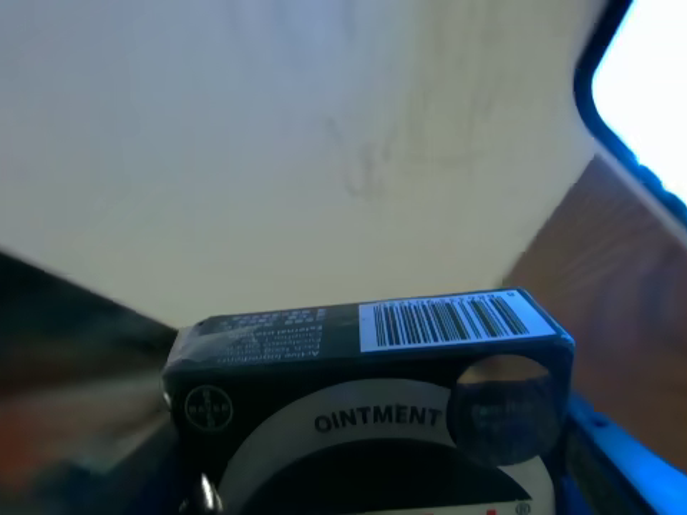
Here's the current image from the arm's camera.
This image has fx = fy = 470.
Estimate the distance that separates the white barcode at 448,321 and the dark ointment box at 365,394. I need it in cm.
Approx. 1.9 cm.
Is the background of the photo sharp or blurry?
The background is blurry.
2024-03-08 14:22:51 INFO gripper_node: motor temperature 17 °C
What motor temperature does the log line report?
The log line reports a motor temperature of 17 °C.
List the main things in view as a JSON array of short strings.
["dark box", "pale surface", "brown surface", "bright white glowing area with a dark edge", "blue object at the lower right"]
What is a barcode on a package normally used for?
It is normally scanned to identify the product, such as at a checkout.
